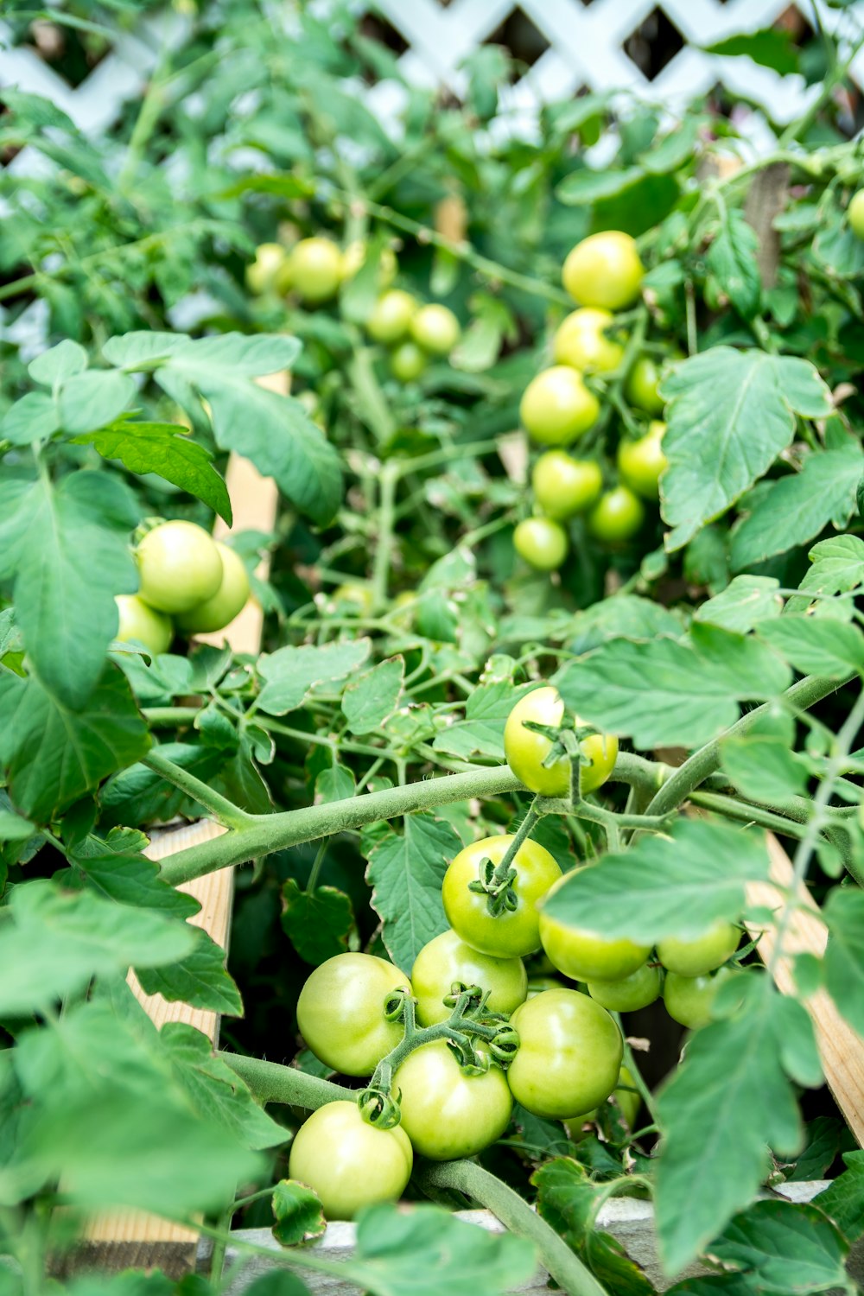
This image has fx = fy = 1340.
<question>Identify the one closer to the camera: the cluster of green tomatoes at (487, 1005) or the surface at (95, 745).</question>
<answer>surface at (95, 745)</answer>
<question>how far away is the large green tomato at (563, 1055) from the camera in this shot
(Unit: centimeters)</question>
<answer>60.1</answer>
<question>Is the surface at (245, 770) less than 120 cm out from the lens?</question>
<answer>yep</answer>
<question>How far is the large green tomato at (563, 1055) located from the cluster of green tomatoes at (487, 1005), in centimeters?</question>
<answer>4.8</answer>
